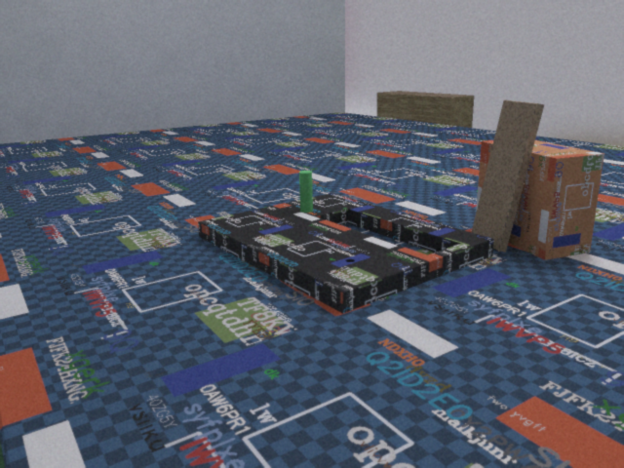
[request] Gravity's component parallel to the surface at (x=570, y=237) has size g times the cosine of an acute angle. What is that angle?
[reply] About 0 deg.
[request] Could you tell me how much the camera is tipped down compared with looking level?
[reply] About 18 deg.
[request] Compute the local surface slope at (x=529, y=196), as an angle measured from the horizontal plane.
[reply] About 90 deg.
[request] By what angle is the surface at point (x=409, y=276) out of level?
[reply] About 90 deg.
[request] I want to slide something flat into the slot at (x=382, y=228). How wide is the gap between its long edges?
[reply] About 0.04 m.
